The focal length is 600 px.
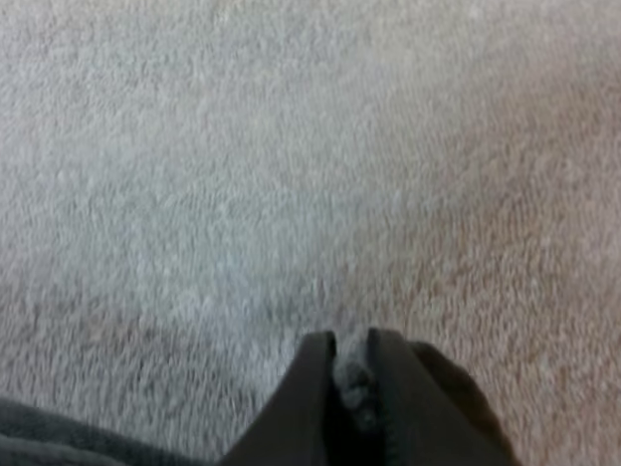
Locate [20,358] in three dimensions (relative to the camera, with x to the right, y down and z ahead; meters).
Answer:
(-0.132, 0.057, 0.278)

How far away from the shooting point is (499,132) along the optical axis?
0.256 meters

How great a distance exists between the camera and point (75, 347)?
10.78 inches

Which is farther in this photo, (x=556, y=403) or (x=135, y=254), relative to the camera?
(x=135, y=254)

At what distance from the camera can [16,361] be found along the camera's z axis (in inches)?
10.93

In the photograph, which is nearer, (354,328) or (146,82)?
(354,328)

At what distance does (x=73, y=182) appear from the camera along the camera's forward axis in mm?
293

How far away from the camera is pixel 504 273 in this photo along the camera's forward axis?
24.2 cm

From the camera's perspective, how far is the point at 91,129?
0.297 m

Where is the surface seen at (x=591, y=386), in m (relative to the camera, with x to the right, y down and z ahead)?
(0.105, 0.057, 0.226)

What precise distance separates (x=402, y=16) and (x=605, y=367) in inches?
6.73

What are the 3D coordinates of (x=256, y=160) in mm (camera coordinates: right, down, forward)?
(-25, -33, 276)

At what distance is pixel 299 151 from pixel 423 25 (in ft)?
0.260

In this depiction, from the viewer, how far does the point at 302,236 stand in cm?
26.4

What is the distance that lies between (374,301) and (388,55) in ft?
0.364

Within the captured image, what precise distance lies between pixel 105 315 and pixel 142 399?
0.138 feet

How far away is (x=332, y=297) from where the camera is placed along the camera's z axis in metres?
0.255

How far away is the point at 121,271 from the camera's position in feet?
0.911

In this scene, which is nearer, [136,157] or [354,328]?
[354,328]

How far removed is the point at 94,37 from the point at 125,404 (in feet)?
0.589
